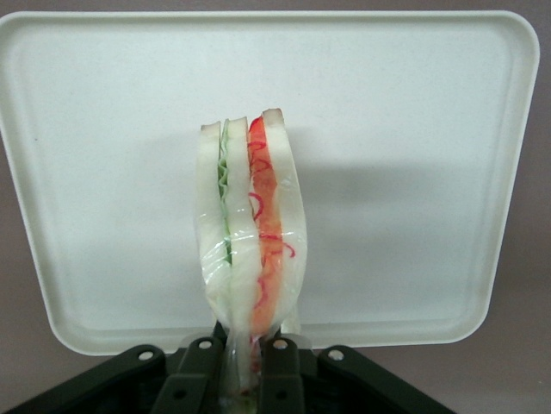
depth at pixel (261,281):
5.1 in
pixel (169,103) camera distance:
9.6 in
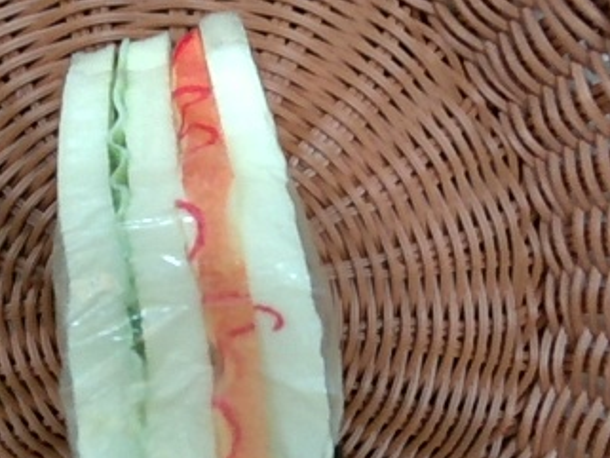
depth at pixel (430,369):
8.9 in
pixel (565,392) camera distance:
8.7 in
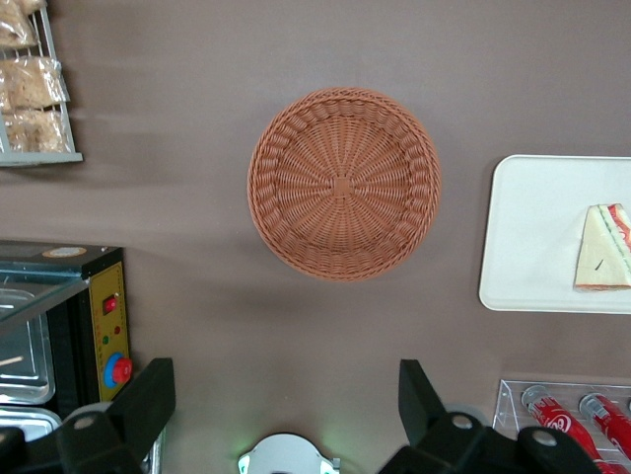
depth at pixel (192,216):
25.9 in
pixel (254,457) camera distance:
28.3 in
